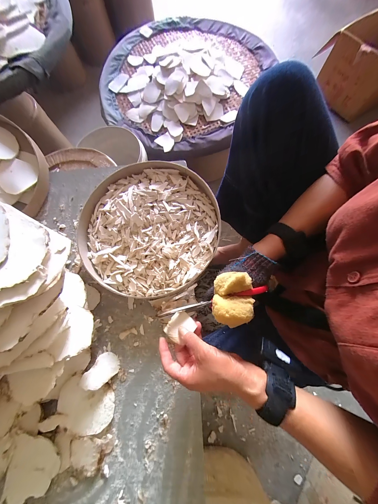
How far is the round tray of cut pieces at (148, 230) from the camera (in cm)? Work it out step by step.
Edge pixels: (77, 230), (220, 230)
True size ≈ 32.1 cm
Size in pixels = 220 - 77 = 143 px
Focal length ≈ 180 px
Distance from the camera = focal length * true size / size in pixels = 180 * 32.1 / 143 = 40.4 cm
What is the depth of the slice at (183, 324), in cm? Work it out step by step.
Edge pixels: (167, 336), (191, 317)
True size ≈ 5.3 cm
Size in pixels = sqrt((191 - 167)^2 + (336 - 317)^2) = 31 px
Distance from the camera = focal length * true size / size in pixels = 180 * 5.3 / 31 = 30.8 cm
